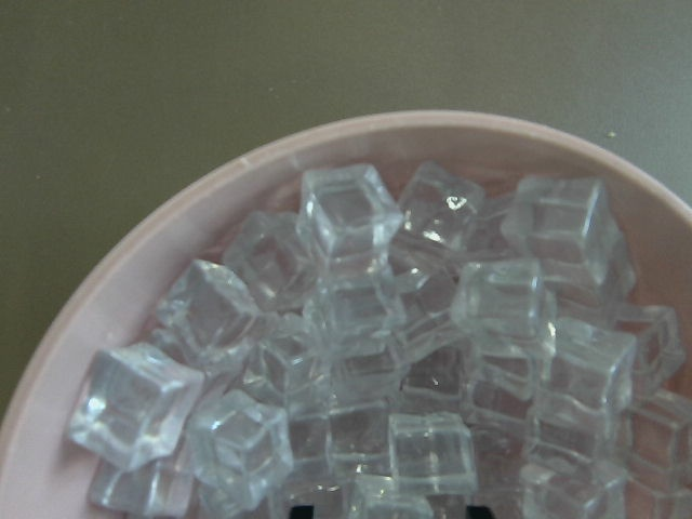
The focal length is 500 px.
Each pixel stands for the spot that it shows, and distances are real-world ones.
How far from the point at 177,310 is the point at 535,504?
128 mm

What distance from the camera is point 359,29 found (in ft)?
0.690

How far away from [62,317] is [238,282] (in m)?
0.047

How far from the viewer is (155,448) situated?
0.415ft

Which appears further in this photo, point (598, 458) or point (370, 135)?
point (598, 458)

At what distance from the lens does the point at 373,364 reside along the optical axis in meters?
0.150

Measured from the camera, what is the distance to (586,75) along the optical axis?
226 millimetres

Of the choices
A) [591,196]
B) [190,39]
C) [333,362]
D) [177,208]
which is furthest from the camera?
[190,39]

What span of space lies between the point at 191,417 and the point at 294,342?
0.035 m

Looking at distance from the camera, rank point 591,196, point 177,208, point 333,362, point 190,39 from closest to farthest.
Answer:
point 177,208, point 591,196, point 333,362, point 190,39

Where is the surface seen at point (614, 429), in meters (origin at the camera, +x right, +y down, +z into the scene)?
(0.082, 0.053, 0.154)

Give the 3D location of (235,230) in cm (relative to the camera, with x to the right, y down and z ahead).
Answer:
(-3.1, -0.7, 13.8)

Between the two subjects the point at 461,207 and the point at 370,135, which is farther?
the point at 461,207

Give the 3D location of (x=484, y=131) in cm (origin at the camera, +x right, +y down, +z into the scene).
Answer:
(3.2, -2.9, 11.6)

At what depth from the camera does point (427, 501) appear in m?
0.162

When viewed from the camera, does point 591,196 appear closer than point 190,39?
Yes

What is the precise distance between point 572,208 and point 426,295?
0.151 feet

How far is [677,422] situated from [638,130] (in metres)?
0.139

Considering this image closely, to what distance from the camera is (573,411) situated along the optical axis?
149 mm

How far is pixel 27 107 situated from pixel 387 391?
172 millimetres

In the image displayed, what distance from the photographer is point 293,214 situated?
0.135 meters

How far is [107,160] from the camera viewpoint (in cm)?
19.7

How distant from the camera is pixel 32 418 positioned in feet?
0.349
